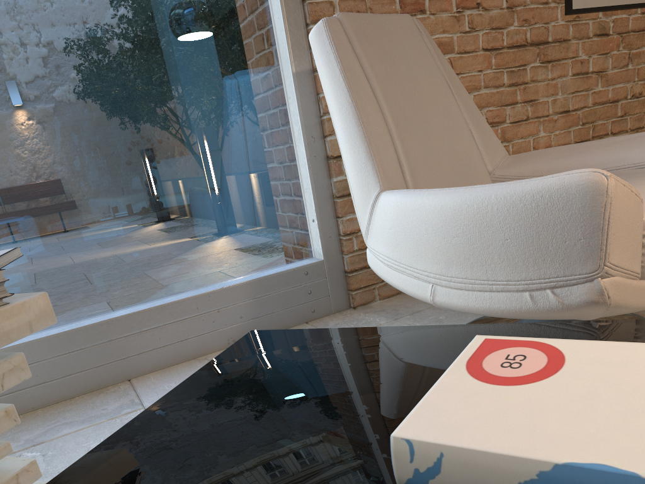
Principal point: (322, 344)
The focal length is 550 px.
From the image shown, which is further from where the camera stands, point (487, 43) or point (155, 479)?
point (487, 43)

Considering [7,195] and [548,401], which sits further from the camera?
[7,195]

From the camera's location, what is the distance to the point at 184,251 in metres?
1.96

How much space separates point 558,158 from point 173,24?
130 cm

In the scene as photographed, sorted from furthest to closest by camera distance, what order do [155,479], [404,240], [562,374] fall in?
[404,240] > [155,479] > [562,374]

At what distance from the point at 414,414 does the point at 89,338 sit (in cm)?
155

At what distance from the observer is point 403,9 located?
6.64ft

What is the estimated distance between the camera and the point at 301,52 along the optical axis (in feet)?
6.31

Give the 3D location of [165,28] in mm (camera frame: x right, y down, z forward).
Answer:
(-503, -1015, 1766)

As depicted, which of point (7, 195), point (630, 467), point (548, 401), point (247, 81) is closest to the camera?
point (630, 467)

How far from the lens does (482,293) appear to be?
1.15 meters

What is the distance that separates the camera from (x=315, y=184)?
206 cm

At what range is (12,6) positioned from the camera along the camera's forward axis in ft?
5.16

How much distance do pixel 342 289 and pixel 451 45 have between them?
1.04m

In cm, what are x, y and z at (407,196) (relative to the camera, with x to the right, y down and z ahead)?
(20, -35, 131)

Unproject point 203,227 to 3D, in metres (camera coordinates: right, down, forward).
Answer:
(-0.43, -0.42, 1.97)

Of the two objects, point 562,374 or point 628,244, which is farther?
point 628,244

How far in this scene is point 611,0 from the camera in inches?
96.6

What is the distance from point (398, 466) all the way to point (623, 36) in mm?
2908

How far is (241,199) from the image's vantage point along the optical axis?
2010 millimetres

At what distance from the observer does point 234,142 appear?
76.8 inches

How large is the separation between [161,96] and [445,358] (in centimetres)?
150

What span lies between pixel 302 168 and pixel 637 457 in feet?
6.10
